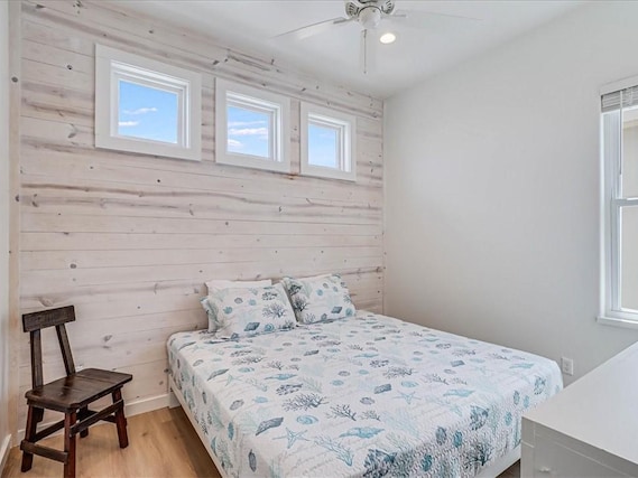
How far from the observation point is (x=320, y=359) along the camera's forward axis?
2053mm

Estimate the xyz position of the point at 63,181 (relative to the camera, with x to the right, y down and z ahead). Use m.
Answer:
(-1.66, -0.37, 2.25)

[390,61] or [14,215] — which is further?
[390,61]

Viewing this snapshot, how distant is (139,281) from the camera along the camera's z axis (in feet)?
8.22

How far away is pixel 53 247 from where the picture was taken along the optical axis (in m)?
2.21

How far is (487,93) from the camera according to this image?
9.92 ft

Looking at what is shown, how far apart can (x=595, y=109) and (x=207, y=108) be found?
2804mm

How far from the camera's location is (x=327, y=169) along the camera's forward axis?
11.5 feet

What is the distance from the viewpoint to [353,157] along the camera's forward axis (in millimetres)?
3739

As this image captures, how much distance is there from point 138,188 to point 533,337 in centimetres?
317

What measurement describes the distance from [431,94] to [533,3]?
3.81ft

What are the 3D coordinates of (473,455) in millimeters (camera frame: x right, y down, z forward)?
(626, 877, 1425)

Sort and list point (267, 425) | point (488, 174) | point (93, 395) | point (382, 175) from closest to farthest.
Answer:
point (267, 425) → point (93, 395) → point (488, 174) → point (382, 175)

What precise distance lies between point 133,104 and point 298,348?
214 cm

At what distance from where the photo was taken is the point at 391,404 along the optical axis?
4.86 ft

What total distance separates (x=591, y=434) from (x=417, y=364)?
1429 millimetres

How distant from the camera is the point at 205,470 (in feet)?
6.21

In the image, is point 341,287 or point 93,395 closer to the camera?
point 93,395

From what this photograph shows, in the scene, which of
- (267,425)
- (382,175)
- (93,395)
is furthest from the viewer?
(382,175)

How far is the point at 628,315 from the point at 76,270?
364cm

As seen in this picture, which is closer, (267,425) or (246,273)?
(267,425)

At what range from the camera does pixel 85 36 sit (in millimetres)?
2317

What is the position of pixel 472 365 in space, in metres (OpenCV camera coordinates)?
(0.84, 0.70, 1.93)
